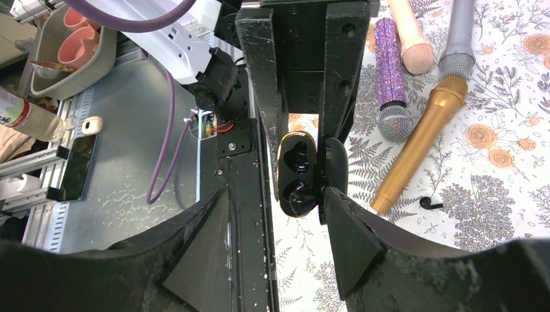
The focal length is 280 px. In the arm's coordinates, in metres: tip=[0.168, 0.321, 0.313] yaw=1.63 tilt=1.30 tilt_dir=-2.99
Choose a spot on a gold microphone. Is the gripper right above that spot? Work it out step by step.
Gold microphone: pixel (447, 95)
Spot straight below the gripper: (288, 204)
Gap right in the image: about 0.179 m
Gap up in the image: about 0.207 m
Image right, in the arm's axes = (cos(yaw), sin(yaw)) = (cos(1.63), sin(1.63)) = (-0.059, 0.998)
Image up, in the arm's axes = (-sin(yaw), cos(yaw)) = (-0.998, -0.059)
Move = gap right * image right + gap up * image up = 0.179 * (-0.059, 0.998) + 0.207 * (-0.998, -0.059) = (-0.217, 0.166) m
New position = tip + move = (0.168, 0.321) + (-0.217, 0.166) = (-0.049, 0.487) m
Distance to move = sqrt((-0.217)^2 + 0.166^2) = 0.273 m
Lined up (within 0.02 m)? 0.273 >= 0.02, so no
